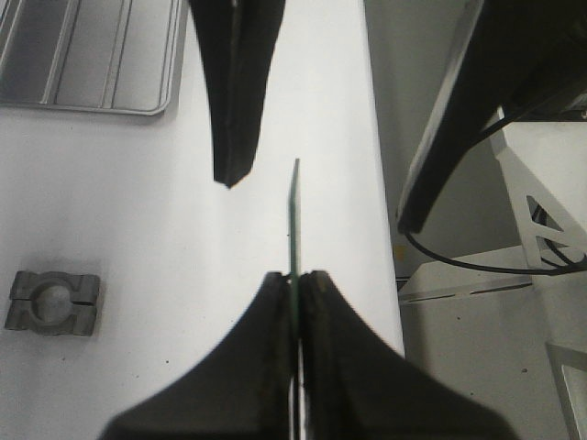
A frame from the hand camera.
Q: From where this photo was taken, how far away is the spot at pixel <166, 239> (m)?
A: 0.331 m
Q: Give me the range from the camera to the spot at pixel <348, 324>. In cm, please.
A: 9.1 cm
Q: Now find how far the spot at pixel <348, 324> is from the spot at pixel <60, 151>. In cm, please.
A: 32.4 cm
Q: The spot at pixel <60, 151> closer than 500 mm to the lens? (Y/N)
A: Y
